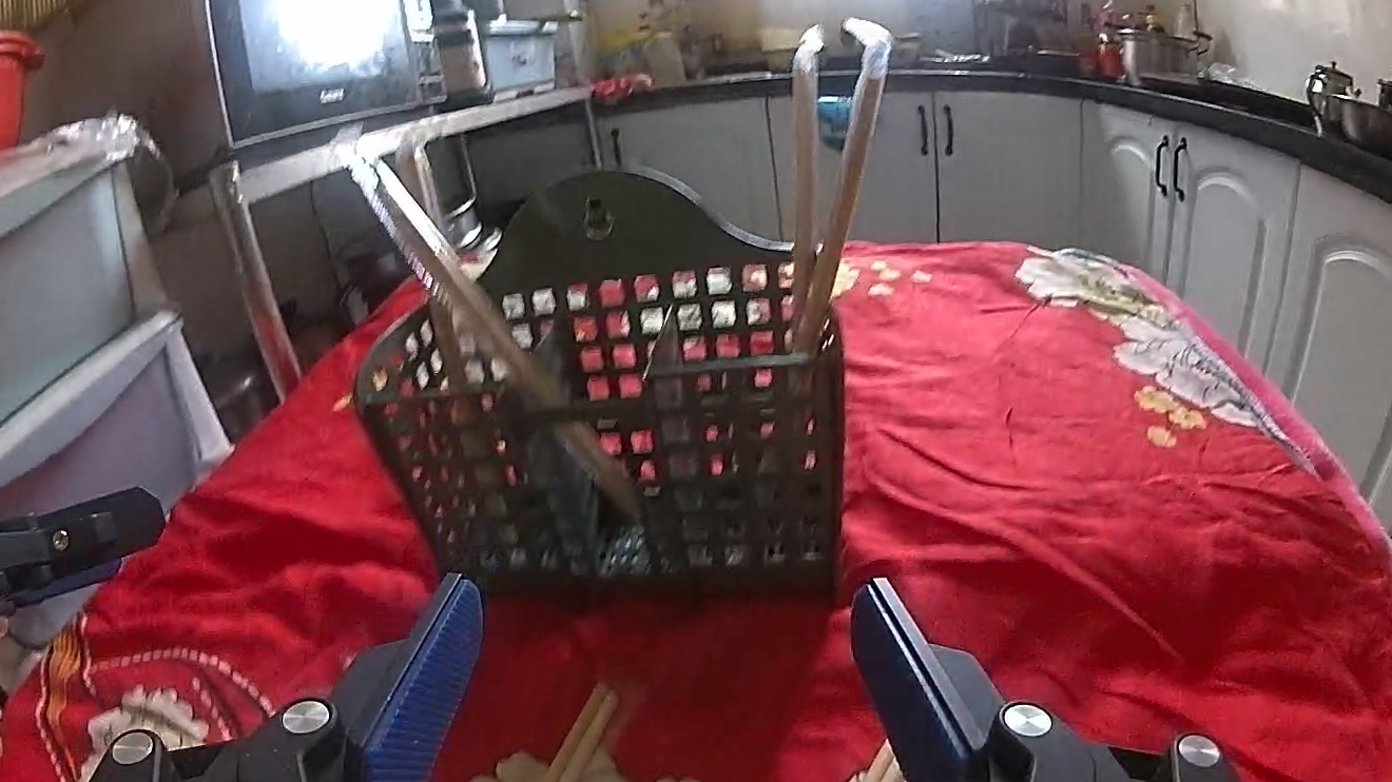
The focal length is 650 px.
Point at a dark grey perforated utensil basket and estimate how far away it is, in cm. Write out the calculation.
Position in the image: (651, 306)
Endpoints: (597, 584), (601, 171)
Size in pixels = √((601 - 597)² + (584 - 171)²) = 413 px
True size ≈ 16.7 cm
Distance = focal length · true size / size in pixels = 650 · 16.7 / 413 = 26.3 cm
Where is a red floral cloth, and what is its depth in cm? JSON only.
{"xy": [1084, 496], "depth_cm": 24.6}
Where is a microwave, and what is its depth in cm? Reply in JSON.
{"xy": [240, 40], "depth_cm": 45.6}
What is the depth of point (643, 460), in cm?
22.7
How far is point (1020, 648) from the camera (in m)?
0.198
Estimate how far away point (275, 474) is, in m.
0.386
